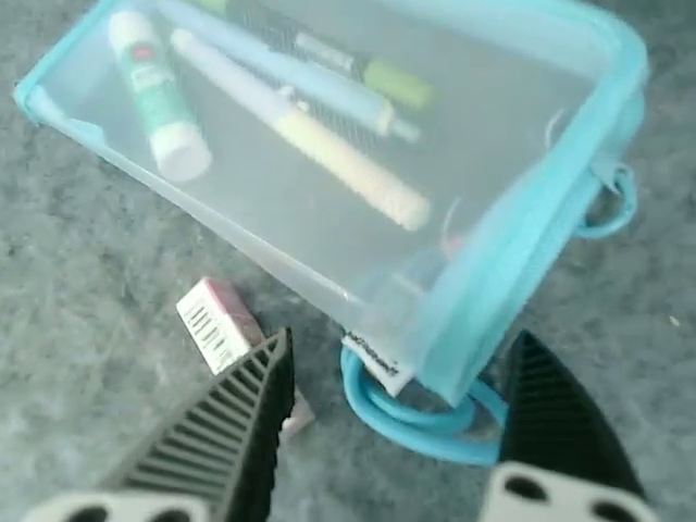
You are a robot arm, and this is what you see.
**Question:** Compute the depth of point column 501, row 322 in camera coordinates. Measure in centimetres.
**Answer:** 12.4 centimetres

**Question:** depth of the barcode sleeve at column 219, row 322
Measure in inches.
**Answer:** 6.3 inches

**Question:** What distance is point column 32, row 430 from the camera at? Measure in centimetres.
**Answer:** 18.2 centimetres

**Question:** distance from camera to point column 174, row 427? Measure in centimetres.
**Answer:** 9.1 centimetres

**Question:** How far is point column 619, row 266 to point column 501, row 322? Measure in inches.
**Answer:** 2.2 inches

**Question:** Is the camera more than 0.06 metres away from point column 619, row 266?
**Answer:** yes

